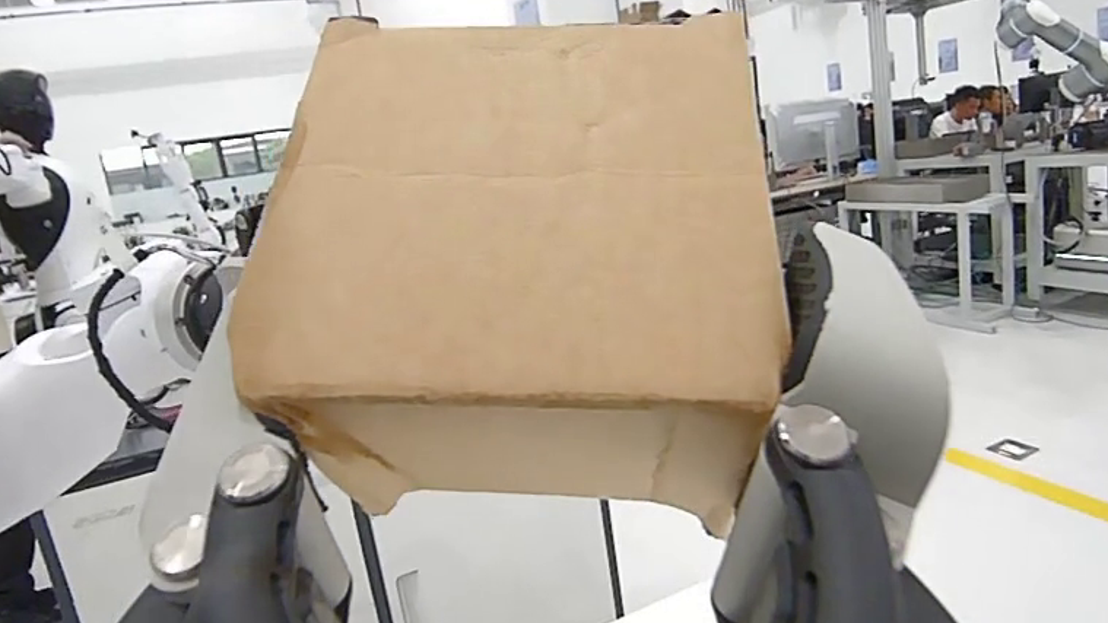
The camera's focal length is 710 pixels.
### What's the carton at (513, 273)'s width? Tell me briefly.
Maybe 3.1 inches.

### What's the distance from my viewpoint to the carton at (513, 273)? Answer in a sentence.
It's about 4.1 inches away.

